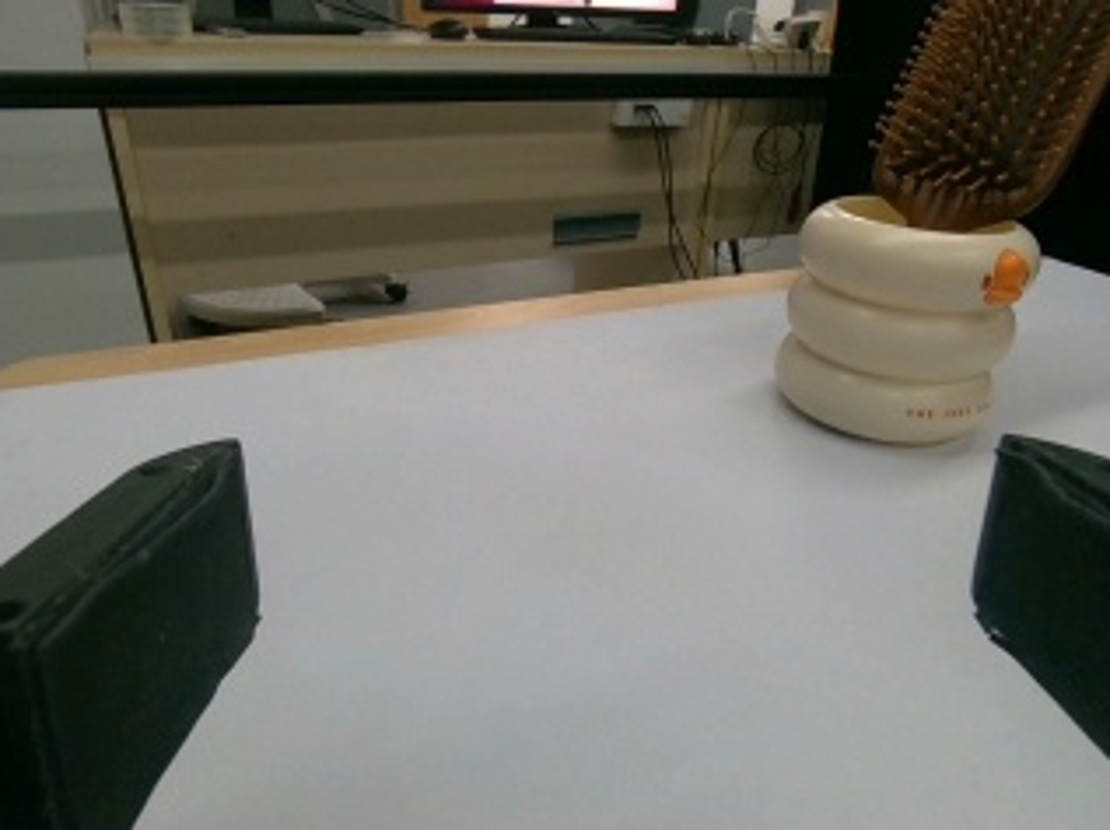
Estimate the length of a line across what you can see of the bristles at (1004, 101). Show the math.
Physical size ≈ 8.3 cm
Opposite edges: (910, 54), (1079, 138)
Size in pixels = √((1079 − 910)² + (138 − 54)²) = 189 px
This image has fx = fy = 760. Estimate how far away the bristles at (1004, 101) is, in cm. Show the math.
Depth = focal length × physical size ÷ size in pixels = 760 × 8.3 ÷ 189 = 33.4 cm
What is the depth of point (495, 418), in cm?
36.7
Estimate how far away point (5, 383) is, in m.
0.431
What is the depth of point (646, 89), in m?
1.224
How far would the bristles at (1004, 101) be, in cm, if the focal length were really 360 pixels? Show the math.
Depth = focal length × physical size ÷ size in pixels = 360 × 8.3 ÷ 189 = 15.8 cm
